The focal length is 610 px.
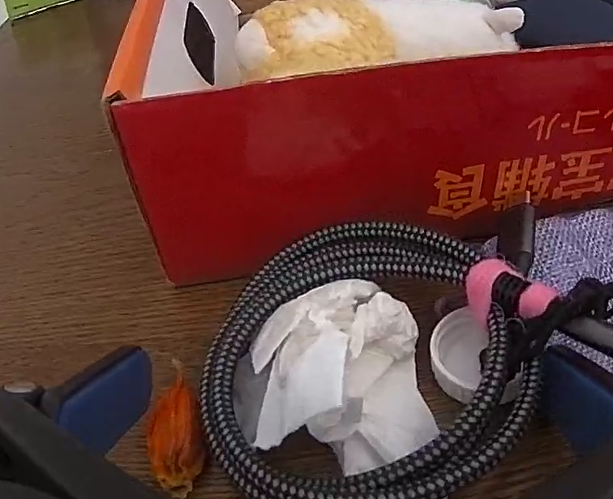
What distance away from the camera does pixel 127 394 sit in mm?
128

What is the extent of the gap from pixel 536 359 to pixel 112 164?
0.206m

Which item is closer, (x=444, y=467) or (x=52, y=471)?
(x=52, y=471)

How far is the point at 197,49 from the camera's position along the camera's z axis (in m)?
0.242

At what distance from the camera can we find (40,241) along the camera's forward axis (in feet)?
0.753

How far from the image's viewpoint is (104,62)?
357 mm

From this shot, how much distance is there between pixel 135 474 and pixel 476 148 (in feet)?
0.437

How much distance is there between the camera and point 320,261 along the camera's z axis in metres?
0.171

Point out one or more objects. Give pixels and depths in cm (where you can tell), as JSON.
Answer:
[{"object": "coiled braided cable", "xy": [237, 372]}, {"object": "dark blue case", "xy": [593, 11], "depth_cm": 26.5}, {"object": "red cardboard box", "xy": [318, 178], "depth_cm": 17.3}, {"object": "plush toy", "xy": [350, 40], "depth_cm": 20.6}, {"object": "orange husk", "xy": [176, 437], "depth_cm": 14.5}]

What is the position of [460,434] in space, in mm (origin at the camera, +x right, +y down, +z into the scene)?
(33, 40, 124)

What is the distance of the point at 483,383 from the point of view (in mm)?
131

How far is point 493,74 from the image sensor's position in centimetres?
15.4

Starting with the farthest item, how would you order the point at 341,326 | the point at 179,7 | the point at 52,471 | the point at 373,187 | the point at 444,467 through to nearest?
the point at 179,7
the point at 373,187
the point at 341,326
the point at 444,467
the point at 52,471

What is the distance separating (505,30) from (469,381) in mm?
155

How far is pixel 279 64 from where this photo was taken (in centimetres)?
21.0

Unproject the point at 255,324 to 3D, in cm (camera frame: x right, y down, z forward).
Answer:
(-1.4, 2.0, 15.9)

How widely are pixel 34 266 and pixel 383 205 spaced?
5.32 inches

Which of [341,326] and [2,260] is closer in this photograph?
[341,326]
